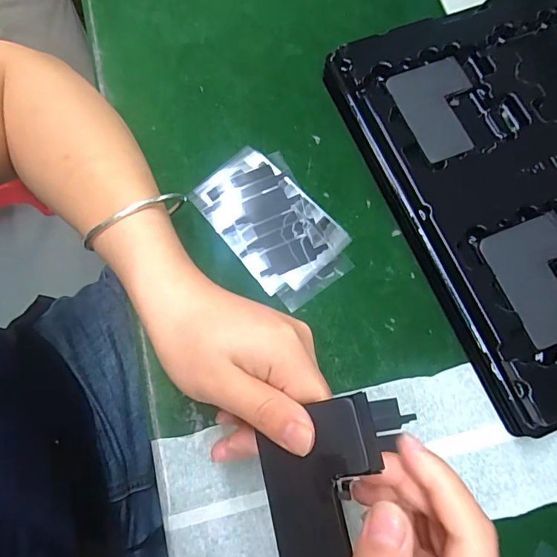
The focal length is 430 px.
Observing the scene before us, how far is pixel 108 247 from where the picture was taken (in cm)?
23.9

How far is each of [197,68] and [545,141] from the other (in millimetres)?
264

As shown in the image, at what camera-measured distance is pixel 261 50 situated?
0.353 meters

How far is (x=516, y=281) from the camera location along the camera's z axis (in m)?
0.274

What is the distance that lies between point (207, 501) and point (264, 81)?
12.07 inches

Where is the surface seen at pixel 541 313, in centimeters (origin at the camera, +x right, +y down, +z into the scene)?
(16.5, 2.2, 26.8)

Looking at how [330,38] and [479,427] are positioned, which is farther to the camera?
[330,38]

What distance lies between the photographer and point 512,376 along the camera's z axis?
252mm

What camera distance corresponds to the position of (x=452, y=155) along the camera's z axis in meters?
0.297

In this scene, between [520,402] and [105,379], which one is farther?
[105,379]

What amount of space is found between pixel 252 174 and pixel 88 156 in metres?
0.114

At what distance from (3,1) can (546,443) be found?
0.687 meters

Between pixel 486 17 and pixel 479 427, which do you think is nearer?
pixel 479 427

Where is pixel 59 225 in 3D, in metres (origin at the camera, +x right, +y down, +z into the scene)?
(-0.579, -0.140, 1.126)

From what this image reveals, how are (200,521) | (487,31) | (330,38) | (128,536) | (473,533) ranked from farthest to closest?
(128,536)
(330,38)
(487,31)
(200,521)
(473,533)

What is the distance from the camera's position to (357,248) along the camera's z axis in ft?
0.993

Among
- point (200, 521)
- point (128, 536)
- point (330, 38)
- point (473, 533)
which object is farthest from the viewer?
point (128, 536)

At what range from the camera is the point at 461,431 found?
26.7cm

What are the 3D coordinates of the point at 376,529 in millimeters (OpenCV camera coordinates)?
(34, 88, 151)

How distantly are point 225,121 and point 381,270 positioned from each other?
0.551 ft

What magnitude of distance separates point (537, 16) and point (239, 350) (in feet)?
1.139

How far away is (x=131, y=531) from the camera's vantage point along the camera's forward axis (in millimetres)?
435

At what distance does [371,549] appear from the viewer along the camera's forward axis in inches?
5.87
